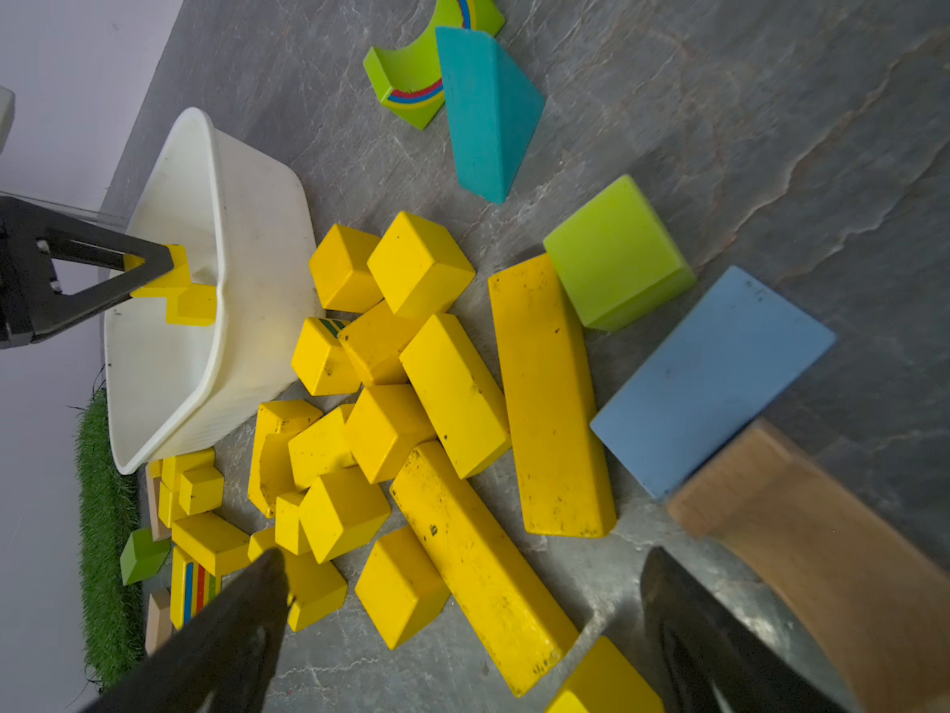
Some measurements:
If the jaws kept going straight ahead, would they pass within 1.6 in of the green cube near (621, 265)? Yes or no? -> no
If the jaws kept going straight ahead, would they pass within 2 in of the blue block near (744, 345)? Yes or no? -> no
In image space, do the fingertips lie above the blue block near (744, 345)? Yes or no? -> no
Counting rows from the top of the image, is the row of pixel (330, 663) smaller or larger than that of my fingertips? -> larger
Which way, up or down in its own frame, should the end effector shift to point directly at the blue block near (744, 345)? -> up
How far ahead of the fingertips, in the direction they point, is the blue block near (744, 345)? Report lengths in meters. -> 0.033 m
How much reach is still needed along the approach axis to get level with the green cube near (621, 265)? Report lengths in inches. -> 1.9 in
